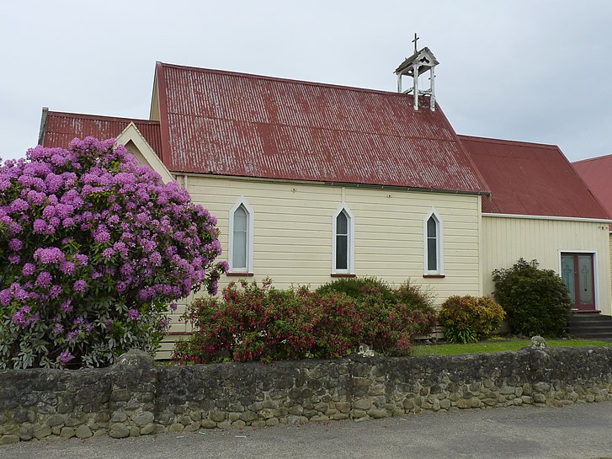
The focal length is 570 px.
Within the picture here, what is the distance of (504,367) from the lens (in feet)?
34.2

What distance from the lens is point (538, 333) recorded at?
61.7 feet

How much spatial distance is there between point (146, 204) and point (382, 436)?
538 centimetres

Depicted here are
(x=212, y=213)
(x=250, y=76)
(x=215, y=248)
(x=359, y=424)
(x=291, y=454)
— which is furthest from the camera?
(x=250, y=76)

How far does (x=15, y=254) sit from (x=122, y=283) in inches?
65.5

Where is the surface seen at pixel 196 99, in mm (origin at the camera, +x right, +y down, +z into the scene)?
(-3518, -4171, 18536)

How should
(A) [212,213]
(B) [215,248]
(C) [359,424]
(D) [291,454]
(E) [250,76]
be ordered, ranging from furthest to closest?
1. (E) [250,76]
2. (A) [212,213]
3. (B) [215,248]
4. (C) [359,424]
5. (D) [291,454]

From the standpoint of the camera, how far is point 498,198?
824 inches

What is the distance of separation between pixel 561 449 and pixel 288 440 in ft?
12.9

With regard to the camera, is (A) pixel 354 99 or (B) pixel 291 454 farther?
(A) pixel 354 99

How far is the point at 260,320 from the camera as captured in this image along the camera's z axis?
30.3 feet

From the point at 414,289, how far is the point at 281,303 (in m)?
9.06

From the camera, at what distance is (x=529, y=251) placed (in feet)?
68.3

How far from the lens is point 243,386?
885cm

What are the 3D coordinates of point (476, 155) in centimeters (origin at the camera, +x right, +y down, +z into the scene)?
(671, -292, 2254)

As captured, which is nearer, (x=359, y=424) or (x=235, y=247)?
(x=359, y=424)

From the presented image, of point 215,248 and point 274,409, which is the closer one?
point 274,409

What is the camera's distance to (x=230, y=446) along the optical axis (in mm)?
8005

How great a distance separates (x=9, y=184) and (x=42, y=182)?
1.55 feet

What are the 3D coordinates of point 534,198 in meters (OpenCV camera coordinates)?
(8.69, -1.18, 21.63)

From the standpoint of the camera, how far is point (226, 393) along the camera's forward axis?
8.78 metres

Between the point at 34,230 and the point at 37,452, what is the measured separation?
10.5 ft

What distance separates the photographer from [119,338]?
378 inches
